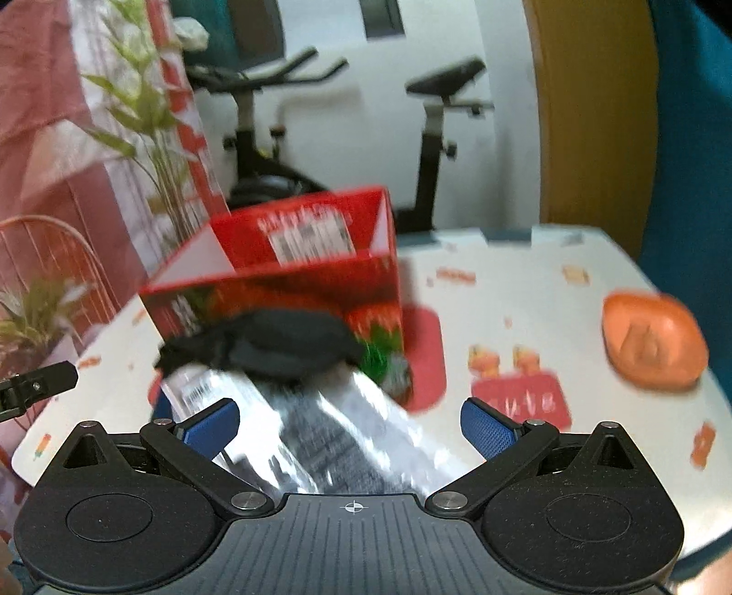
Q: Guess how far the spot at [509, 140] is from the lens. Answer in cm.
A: 86.0 centimeters
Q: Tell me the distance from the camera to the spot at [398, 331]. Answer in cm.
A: 36.0 centimeters
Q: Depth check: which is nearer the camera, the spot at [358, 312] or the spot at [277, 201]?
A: the spot at [358, 312]
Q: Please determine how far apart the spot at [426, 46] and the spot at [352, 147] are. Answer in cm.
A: 48.3 centimeters
